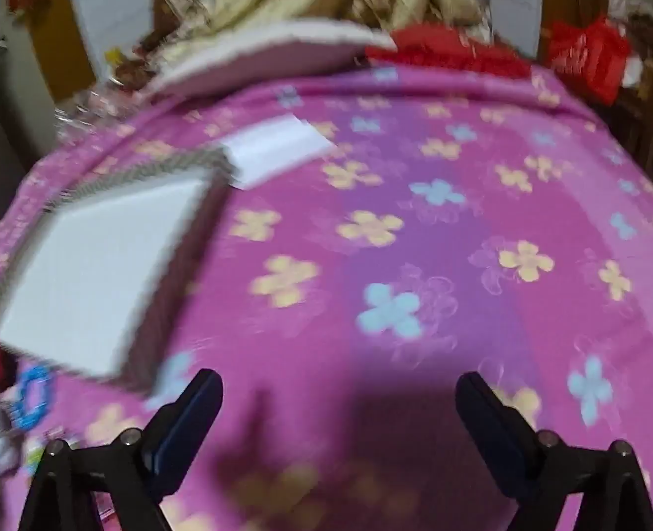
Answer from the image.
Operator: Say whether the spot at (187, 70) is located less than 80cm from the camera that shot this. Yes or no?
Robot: yes
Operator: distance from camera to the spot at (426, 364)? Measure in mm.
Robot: 148mm
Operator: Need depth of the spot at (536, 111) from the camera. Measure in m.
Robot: 0.358m
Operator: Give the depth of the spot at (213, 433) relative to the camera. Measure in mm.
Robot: 137mm
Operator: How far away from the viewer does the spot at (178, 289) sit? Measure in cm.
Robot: 19.6cm
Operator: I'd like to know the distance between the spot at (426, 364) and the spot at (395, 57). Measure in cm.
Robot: 60.7cm
